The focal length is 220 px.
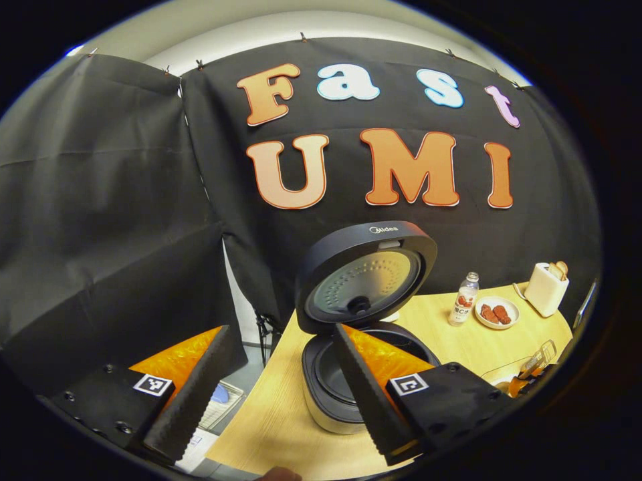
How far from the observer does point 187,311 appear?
0.669 m

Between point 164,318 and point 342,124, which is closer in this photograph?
point 164,318

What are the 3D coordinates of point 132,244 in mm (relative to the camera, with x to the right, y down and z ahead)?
(-534, 11, 438)

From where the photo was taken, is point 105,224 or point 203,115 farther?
point 203,115

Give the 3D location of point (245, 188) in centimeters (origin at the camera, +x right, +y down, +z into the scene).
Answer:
(-33.7, -27.4, 90.8)

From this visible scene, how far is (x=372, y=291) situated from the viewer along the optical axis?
1.184ft

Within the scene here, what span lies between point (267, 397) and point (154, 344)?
1.377 feet

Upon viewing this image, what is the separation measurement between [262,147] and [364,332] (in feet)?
2.688

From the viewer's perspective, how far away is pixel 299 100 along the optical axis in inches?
26.12

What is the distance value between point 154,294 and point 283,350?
451 mm

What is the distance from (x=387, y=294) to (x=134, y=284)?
64.2cm

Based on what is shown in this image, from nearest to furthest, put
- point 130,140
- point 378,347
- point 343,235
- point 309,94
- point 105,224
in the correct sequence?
point 378,347 < point 343,235 < point 105,224 < point 130,140 < point 309,94

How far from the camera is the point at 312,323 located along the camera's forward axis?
1.173 feet

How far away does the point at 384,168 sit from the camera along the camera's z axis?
68.4cm

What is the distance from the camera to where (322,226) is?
0.842m

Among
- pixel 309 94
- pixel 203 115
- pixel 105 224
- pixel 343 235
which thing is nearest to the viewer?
pixel 343 235

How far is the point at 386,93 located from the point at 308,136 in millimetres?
365

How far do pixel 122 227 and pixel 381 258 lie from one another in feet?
2.128

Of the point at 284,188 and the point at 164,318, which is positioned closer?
the point at 164,318

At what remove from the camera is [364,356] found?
0.342ft

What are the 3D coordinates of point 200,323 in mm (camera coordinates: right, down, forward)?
(-511, 420, 765)

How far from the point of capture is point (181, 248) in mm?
666

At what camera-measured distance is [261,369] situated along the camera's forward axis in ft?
3.972
